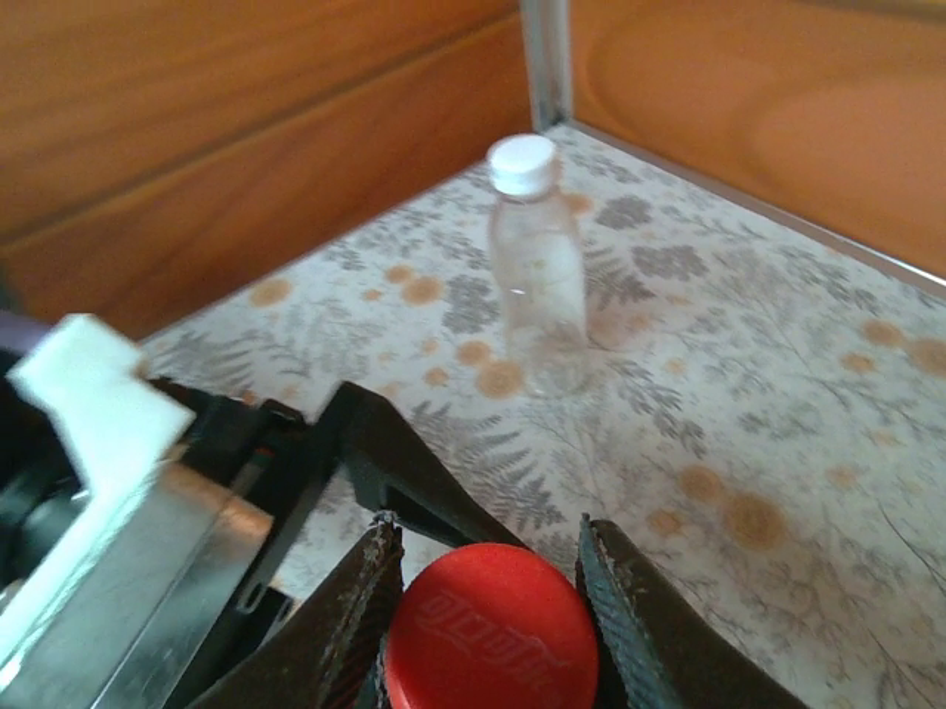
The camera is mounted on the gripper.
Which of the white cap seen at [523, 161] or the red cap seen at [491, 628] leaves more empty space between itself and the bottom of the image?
the white cap
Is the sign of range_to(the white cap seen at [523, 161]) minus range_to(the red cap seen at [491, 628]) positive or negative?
positive
